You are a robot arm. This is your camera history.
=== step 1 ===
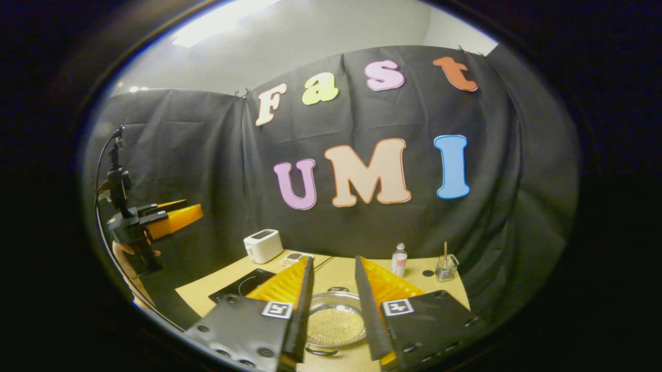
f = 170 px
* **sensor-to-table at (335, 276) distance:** 65.9 centimeters
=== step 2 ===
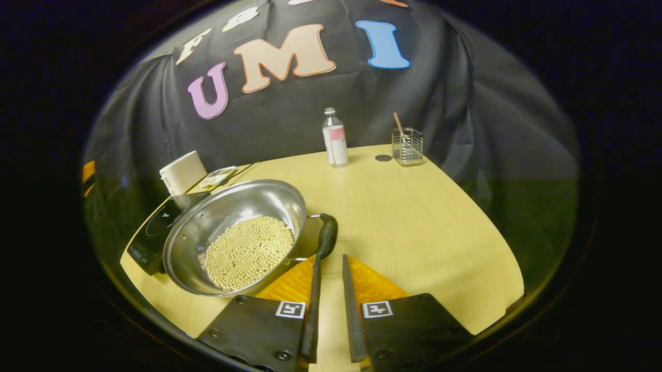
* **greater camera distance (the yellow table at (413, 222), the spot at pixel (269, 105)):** The spot at pixel (269, 105)
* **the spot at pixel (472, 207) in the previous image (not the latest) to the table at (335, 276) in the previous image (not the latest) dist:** 72.0 centimeters
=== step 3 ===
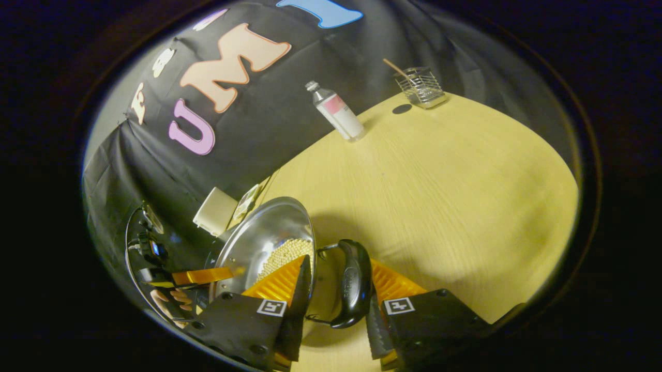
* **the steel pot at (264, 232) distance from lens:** 26.3 centimeters
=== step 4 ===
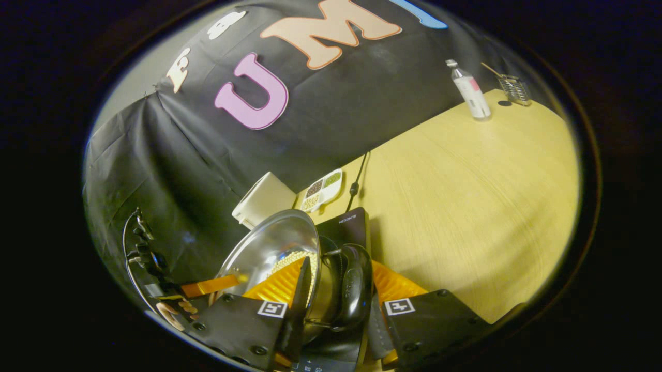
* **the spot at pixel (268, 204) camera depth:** 49.8 centimeters
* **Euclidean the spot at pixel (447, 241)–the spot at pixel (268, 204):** 48.4 centimeters
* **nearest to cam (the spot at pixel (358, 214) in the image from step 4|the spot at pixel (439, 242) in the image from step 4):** The spot at pixel (439, 242) in the image from step 4
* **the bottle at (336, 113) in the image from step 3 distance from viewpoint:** 32.6 centimeters
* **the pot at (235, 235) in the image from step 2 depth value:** 26.7 centimeters
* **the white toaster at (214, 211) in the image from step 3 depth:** 61.4 centimeters
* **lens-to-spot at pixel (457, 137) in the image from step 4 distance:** 29.1 centimeters
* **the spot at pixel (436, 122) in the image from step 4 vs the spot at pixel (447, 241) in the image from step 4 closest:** The spot at pixel (447, 241) in the image from step 4
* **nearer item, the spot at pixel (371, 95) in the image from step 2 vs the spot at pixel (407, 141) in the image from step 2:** The spot at pixel (407, 141) in the image from step 2
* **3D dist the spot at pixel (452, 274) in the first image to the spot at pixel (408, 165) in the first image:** 54.9 centimeters
